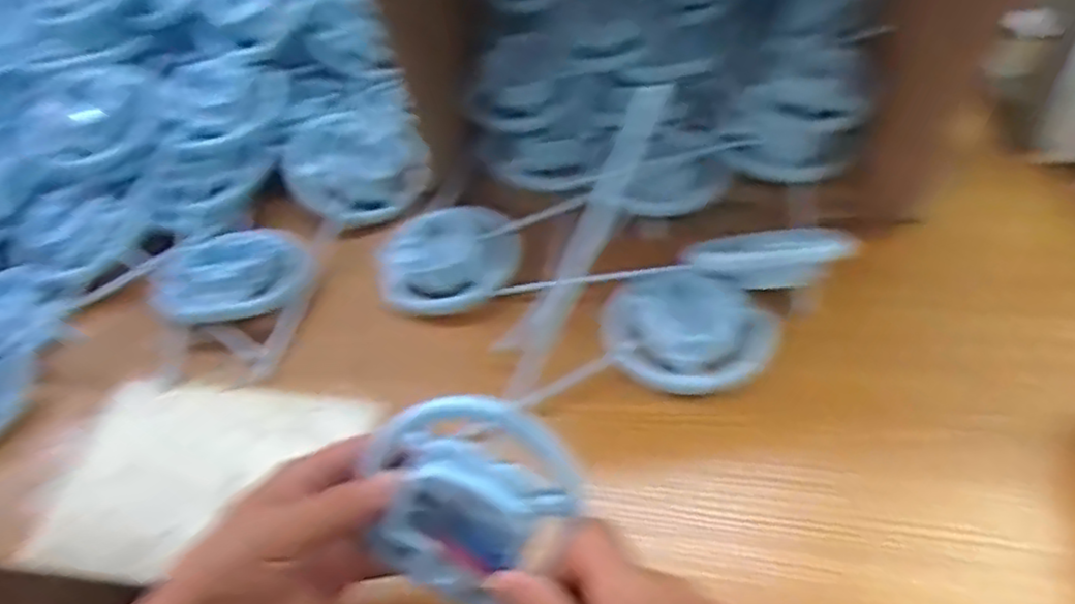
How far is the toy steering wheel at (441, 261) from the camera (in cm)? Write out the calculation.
Opposite edges: (378, 259), (521, 259)
Physical size ≈ 11.4 cm
Size in the image = 521 - 378 = 143 px
Focal length ≈ 760 px
Depth = focal length × physical size / size in the image = 760 × 11.4 / 143 = 60.6 cm
